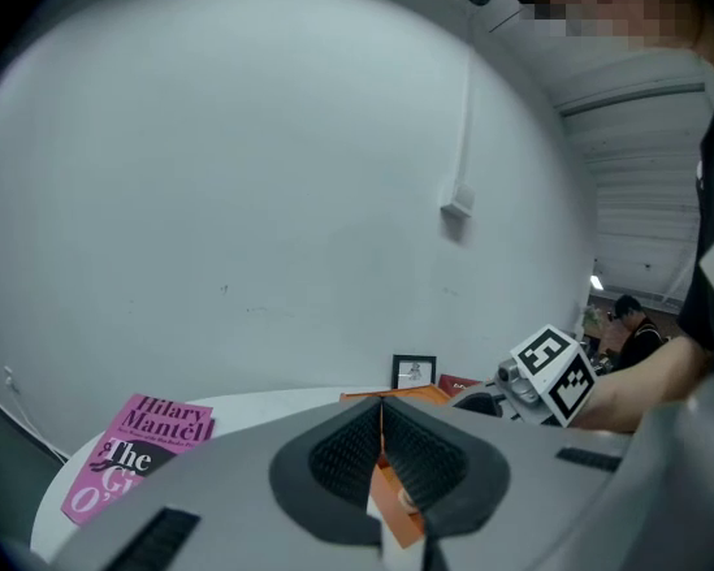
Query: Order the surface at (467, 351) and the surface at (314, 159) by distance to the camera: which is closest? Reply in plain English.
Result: Comparing the surface at (467, 351) with the surface at (314, 159), the nearer to the camera is the surface at (314, 159).
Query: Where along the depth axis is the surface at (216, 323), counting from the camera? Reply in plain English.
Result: Measured from the camera, the surface at (216, 323) is 15.3 in away.
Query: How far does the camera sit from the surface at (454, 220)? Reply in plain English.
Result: The distance between the lens and the surface at (454, 220) is 21.1 in.
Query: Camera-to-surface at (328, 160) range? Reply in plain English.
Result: The depth of the surface at (328, 160) is 16.5 in.
